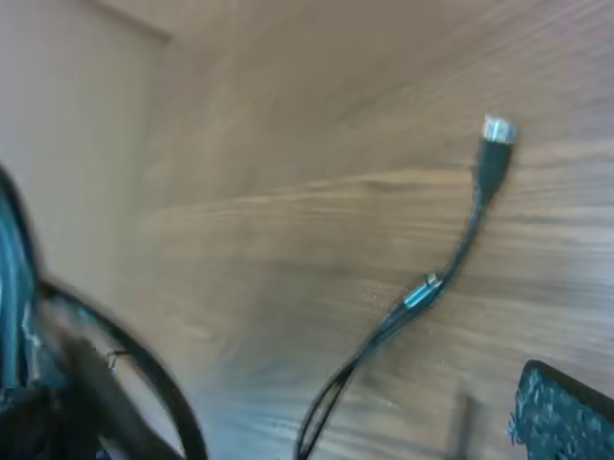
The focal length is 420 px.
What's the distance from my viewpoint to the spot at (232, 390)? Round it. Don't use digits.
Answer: Forty-three centimetres.
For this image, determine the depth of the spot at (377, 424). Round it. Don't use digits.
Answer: Twenty-seven centimetres.
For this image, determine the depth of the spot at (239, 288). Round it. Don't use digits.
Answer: Forty-six centimetres.
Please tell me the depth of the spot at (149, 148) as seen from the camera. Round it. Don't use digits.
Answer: Eighty-eight centimetres.
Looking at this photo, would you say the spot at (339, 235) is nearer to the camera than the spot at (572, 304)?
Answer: No.
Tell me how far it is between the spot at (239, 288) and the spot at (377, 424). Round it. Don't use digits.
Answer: Twenty-three centimetres.
